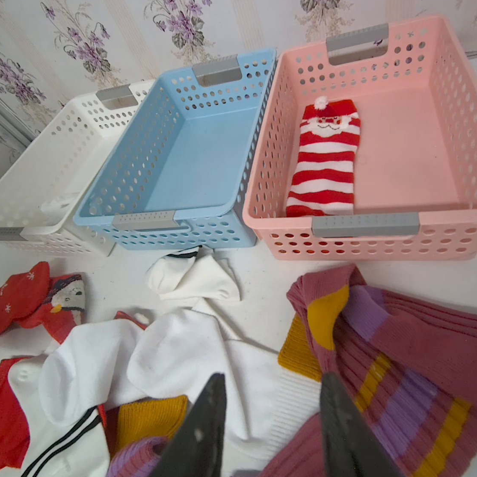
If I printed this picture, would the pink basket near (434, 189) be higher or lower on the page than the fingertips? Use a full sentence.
The pink basket near (434, 189) is higher in the picture.

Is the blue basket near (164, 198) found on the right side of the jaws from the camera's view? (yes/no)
No

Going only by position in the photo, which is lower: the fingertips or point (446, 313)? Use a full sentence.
In the photo, the fingertips appear lower than point (446, 313).

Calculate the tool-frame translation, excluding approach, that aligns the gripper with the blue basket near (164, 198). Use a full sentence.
Aligning the claw with the blue basket near (164, 198) in the gripper frame takes 6.3 in left and 2.9 in down.

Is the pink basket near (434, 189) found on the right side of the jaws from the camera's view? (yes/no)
Yes

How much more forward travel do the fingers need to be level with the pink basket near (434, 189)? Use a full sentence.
The axial distance from the jaws to the pink basket near (434, 189) is 9.3 in.

